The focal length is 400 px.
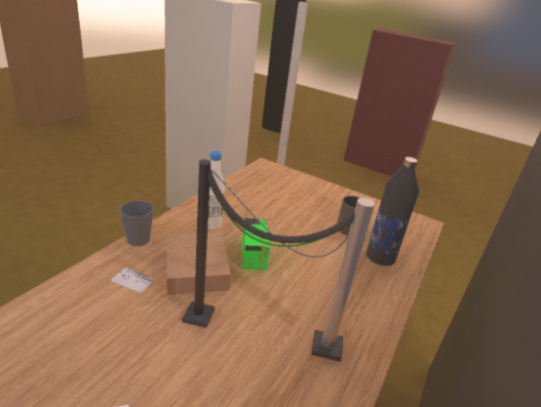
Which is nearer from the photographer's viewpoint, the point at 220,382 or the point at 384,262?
the point at 220,382

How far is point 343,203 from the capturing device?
122.1 centimetres

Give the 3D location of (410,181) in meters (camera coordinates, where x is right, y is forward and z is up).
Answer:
(0.358, 1.018, 0.057)

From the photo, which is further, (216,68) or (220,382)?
(216,68)

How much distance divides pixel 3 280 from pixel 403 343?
1799 millimetres

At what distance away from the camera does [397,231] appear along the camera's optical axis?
3.534ft

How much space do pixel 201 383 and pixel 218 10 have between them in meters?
1.582

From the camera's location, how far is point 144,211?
1.103m

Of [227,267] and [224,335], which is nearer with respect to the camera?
[224,335]

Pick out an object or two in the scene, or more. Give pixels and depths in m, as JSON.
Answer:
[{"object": "box", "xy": [254, 249], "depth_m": 1.023}, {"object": "bottle", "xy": [394, 215], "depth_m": 1.054}, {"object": "cup", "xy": [137, 224], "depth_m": 1.041}]

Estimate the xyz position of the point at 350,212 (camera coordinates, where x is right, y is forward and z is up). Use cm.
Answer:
(24.1, 120.9, -2.7)

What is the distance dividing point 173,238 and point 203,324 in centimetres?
26.8

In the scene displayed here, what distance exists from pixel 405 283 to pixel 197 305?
1.845ft

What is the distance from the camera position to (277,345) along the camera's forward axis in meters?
0.859

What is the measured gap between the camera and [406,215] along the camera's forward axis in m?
1.055

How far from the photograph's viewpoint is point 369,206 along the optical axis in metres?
0.672

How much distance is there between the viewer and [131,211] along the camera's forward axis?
1094 millimetres

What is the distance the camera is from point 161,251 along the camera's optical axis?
3.544 feet
